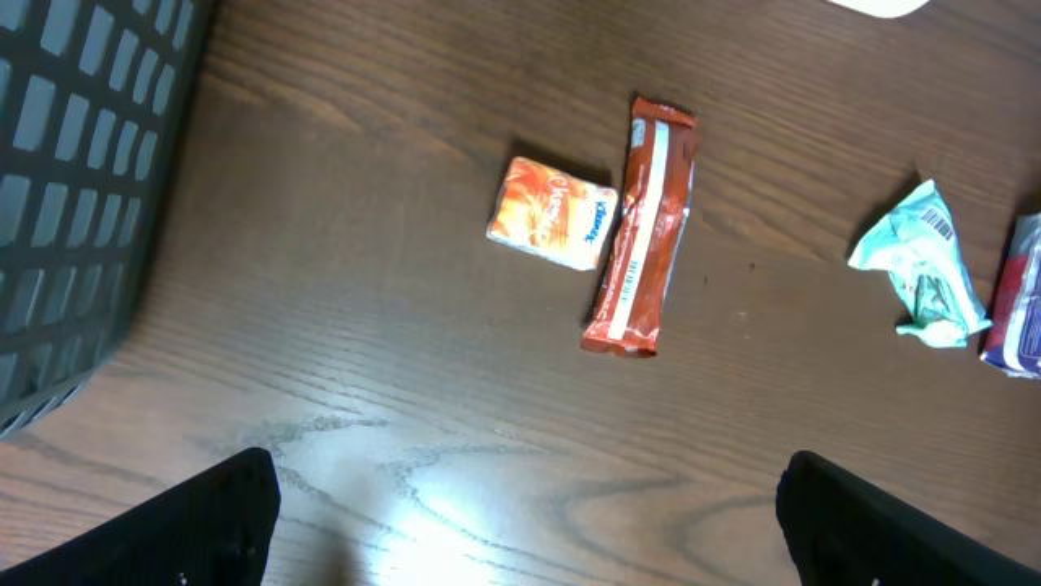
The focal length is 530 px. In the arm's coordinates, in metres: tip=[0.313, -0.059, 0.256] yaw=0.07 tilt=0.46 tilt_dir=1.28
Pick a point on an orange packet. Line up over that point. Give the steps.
Orange packet: pixel (623, 331)
Where the gripper would land: (455, 332)
Gap right in the image ≈ 0.108 m
Gap up in the image ≈ 0.002 m
Image right, in the arm's axes = (cos(yaw), sin(yaw)) = (cos(0.07), sin(0.07)) = (0.998, 0.070)
Image up, in the arm's axes = (-sin(yaw), cos(yaw)) = (-0.070, 0.998)
Move = gap right · image right + gap up · image up = 0.108 · (0.998, 0.070) + 0.002 · (-0.070, 0.998) = (0.108, 0.010) m
Goal = tip + move = (0.313, -0.059) + (0.108, 0.010) = (0.421, -0.049) m
Length of the move = √(0.108² + 0.010²) = 0.108 m
Lined up to begin with (within 0.02 m)? 0.108 ≥ 0.02, so no
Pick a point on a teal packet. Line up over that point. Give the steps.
Teal packet: pixel (908, 246)
Where the gripper would land: (455, 332)
Gap right in the image ≈ 0.326 m
Gap up in the image ≈ 0.062 m
Image right, in the arm's axes = (cos(yaw), sin(yaw)) = (cos(0.07), sin(0.07)) = (0.998, 0.070)
Image up, in the arm's axes = (-sin(yaw), cos(yaw)) = (-0.070, 0.998)
Move = gap right · image right + gap up · image up = 0.326 · (0.998, 0.070) + 0.062 · (-0.070, 0.998) = (0.321, 0.085) m
Goal = tip + move = (0.313, -0.059) + (0.321, 0.085) = (0.634, 0.026) m
Length of the move = √(0.321² + 0.085²) = 0.332 m
Lined up to begin with (within 0.02 m)? 0.332 ≥ 0.02, so no
